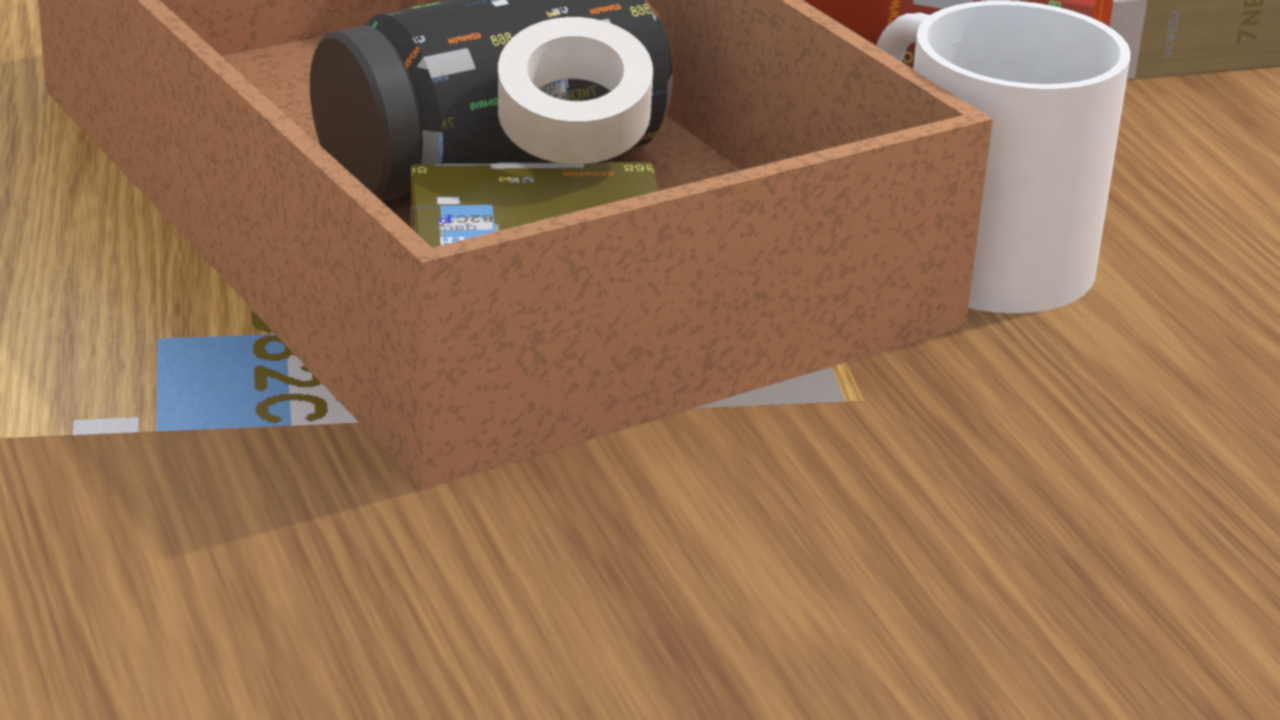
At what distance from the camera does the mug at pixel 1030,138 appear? ~80.2 centimeters
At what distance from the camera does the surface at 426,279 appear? ~69.6 centimeters
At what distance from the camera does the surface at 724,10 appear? ~89.2 centimeters
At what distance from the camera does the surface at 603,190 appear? ~82.9 centimeters
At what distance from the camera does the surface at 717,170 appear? ~90.8 centimeters
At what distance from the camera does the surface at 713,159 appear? ~91.5 centimeters
